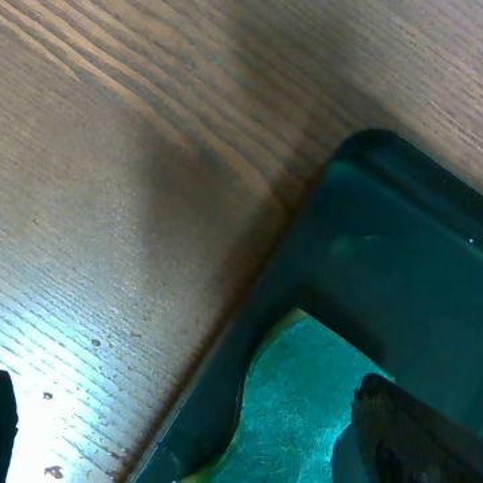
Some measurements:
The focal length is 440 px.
How much further along its pointing direction must the tool tip go to reach the level of the rectangular tray at (424, 281) (cm)?
15.3 cm
Figure out whether the rectangular tray at (424, 281) lies left or right of the hand.
right
